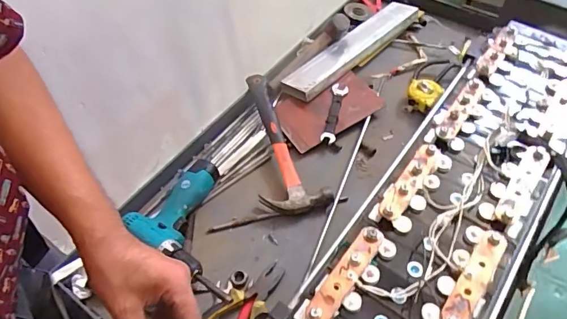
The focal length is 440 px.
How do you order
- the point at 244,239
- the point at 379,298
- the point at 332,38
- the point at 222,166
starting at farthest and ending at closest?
the point at 332,38, the point at 222,166, the point at 244,239, the point at 379,298

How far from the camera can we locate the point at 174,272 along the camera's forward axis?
42.2cm

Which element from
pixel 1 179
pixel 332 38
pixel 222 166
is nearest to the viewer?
pixel 1 179

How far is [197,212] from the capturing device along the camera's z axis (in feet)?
2.581

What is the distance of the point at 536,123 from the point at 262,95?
526mm

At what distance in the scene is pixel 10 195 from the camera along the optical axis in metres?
0.359

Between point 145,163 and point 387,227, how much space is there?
1.049 m

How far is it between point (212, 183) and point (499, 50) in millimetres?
498

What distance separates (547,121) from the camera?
1.613 feet

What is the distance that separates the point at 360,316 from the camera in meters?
0.383

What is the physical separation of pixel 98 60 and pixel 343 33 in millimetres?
683

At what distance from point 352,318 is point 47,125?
335 millimetres

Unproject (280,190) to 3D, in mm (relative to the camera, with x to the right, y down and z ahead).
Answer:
(-6, 58, 824)

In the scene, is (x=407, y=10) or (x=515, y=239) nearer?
(x=515, y=239)

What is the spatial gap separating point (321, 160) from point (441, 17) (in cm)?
53.8

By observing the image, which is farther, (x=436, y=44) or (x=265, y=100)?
(x=436, y=44)

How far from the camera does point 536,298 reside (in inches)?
54.49

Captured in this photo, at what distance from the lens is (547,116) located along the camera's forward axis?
1.636 ft

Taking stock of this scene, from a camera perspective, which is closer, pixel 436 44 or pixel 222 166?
pixel 222 166

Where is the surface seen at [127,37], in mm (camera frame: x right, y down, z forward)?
(-436, -341, 1225)

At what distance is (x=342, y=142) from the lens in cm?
86.2

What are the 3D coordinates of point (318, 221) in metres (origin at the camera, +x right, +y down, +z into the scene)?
(0.061, 0.109, 0.767)

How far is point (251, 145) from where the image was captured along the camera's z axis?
2.850 feet
